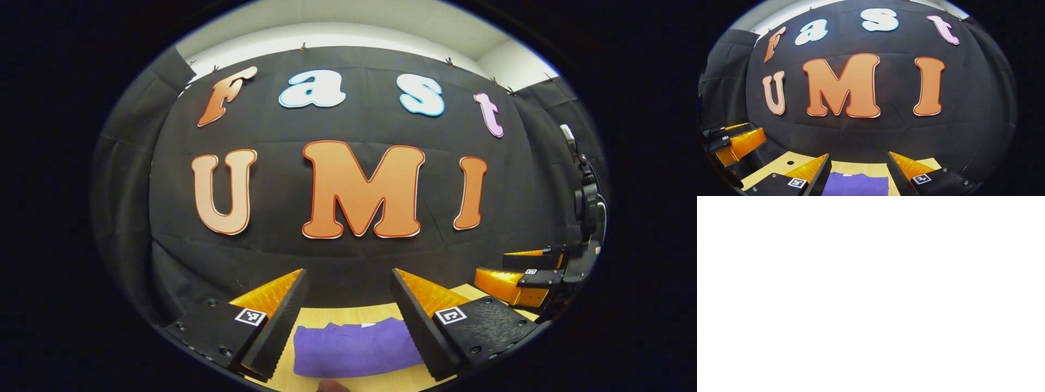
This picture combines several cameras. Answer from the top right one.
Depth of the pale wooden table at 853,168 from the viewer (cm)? 52.0 cm
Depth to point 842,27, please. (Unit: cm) 40.5 cm
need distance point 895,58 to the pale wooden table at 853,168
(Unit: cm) 69.1 cm
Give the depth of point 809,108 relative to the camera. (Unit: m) 0.469 m
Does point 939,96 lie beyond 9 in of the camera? Yes
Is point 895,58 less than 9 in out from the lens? No
